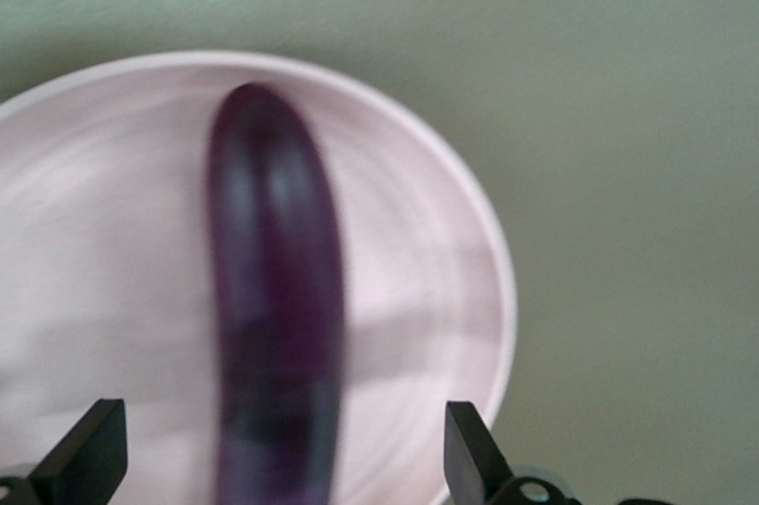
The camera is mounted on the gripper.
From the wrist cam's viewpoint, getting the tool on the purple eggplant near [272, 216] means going up.
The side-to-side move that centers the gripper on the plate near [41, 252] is 6.9 cm to the left.
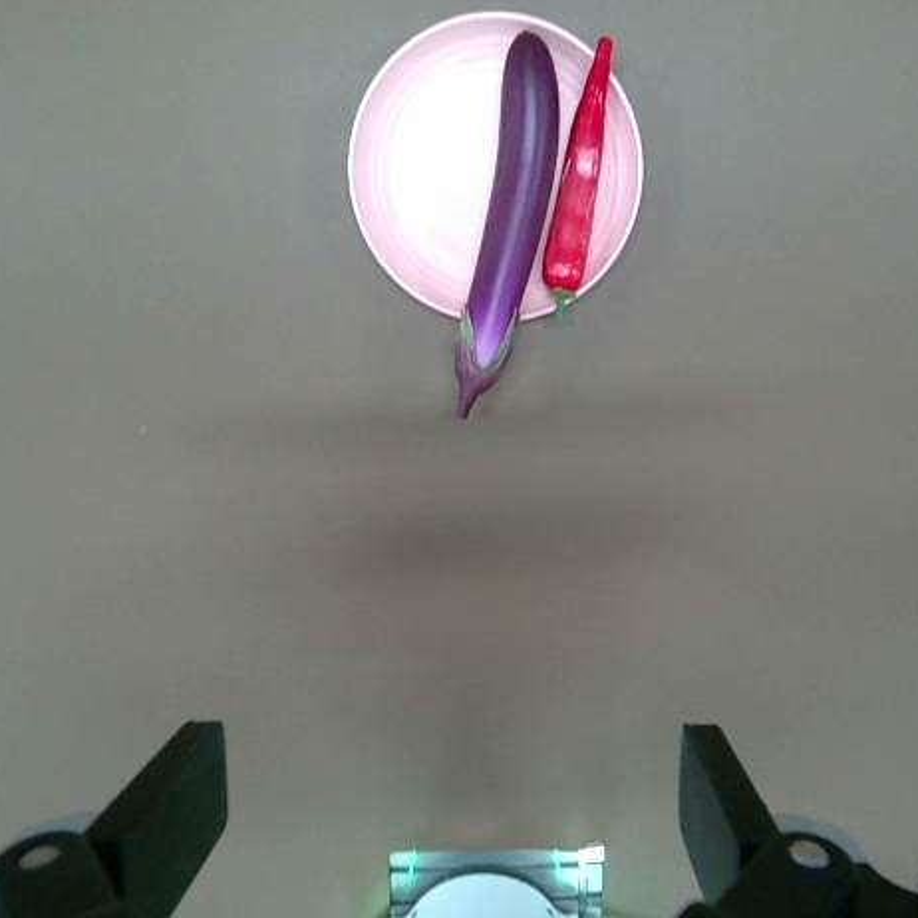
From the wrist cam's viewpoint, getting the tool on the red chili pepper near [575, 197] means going up.
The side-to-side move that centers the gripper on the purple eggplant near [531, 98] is 2.6 cm to the right.
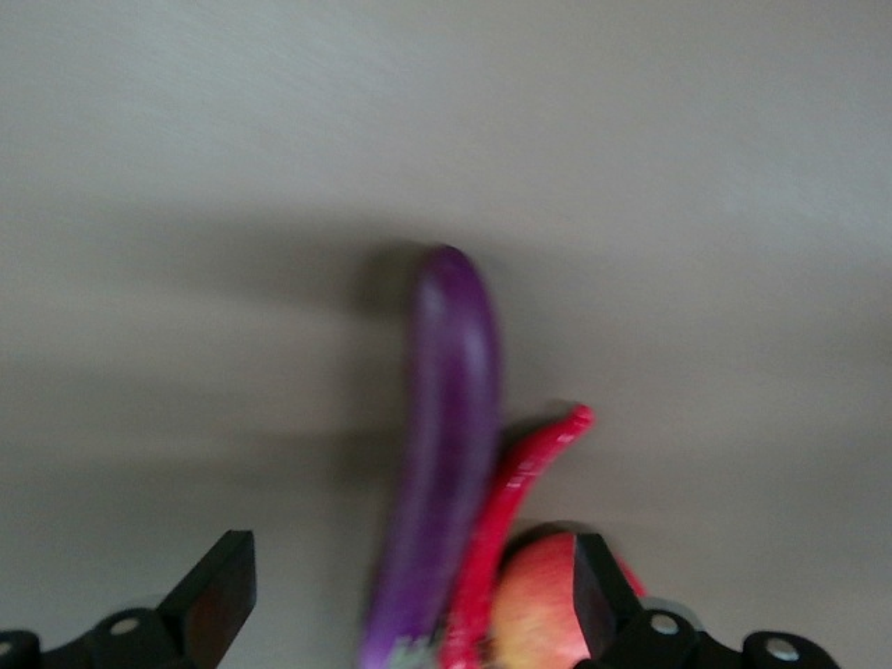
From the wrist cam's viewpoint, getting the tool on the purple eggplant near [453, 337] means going up.
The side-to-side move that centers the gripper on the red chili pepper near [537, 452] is 5.1 cm to the right.
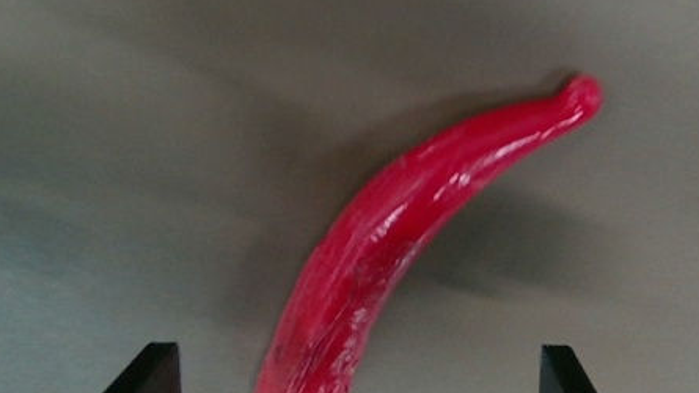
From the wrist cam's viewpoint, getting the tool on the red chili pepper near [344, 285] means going up.
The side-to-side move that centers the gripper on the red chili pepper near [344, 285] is 0.4 cm to the left.
